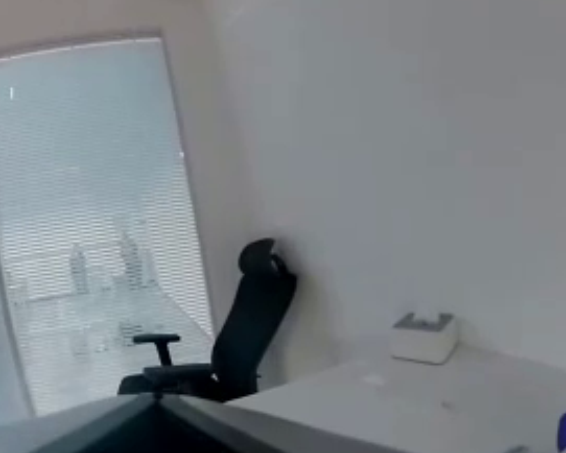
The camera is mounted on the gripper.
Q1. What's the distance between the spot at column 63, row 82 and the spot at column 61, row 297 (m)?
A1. 1.155 m

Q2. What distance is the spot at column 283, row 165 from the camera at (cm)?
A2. 132.8 cm

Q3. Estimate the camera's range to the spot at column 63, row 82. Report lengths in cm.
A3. 130.3 cm

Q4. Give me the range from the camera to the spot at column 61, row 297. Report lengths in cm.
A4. 123.5 cm

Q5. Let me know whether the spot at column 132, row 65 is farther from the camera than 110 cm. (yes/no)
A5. yes

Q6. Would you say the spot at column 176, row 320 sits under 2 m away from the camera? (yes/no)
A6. yes

